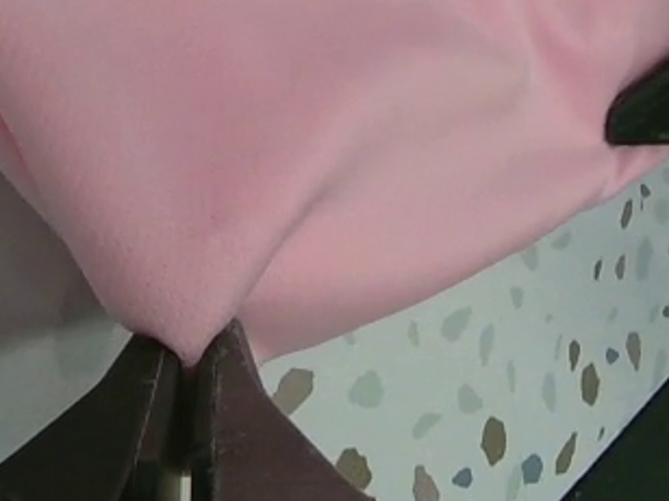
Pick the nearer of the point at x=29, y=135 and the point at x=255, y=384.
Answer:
The point at x=255, y=384
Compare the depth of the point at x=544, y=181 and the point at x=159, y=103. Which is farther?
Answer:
The point at x=544, y=181
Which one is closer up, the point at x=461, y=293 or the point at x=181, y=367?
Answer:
The point at x=181, y=367
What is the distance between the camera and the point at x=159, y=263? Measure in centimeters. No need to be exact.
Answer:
13 centimetres
